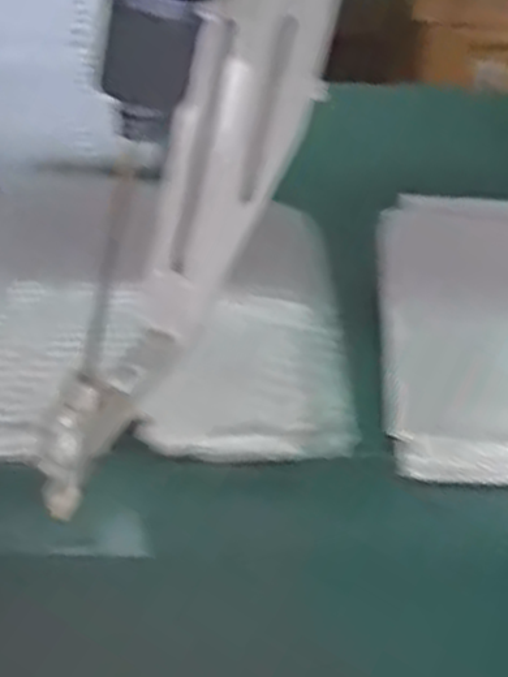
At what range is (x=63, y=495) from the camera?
0.325 m

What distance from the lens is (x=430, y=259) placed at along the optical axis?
0.915m

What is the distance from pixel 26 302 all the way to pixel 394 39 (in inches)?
70.14

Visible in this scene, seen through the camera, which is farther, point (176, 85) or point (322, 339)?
point (322, 339)

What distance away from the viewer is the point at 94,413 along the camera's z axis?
313 mm

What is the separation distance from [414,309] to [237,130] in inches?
21.37

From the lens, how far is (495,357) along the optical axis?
0.800 meters

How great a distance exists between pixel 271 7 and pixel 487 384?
0.502 metres

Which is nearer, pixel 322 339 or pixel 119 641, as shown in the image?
pixel 322 339

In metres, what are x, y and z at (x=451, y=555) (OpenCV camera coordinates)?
(0.234, 0.257, 1.207)

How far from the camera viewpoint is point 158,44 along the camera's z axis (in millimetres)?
267

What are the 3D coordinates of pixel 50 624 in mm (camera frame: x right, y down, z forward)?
(-233, 328, 1196)

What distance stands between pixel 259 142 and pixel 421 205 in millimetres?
665

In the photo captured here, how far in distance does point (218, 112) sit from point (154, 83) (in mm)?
45

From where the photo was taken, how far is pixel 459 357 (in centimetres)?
79.8

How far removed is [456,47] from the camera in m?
2.373

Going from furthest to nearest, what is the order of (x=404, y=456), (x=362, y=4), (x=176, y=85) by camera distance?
1. (x=362, y=4)
2. (x=404, y=456)
3. (x=176, y=85)

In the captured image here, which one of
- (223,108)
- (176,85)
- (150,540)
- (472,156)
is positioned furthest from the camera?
(472,156)

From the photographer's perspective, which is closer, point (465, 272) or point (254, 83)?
point (254, 83)

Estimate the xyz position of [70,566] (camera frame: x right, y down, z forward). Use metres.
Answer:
(-0.205, 0.257, 1.172)

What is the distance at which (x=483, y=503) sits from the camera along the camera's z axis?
3.915ft

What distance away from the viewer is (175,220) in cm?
33.8

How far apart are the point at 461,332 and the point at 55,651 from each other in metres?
0.660
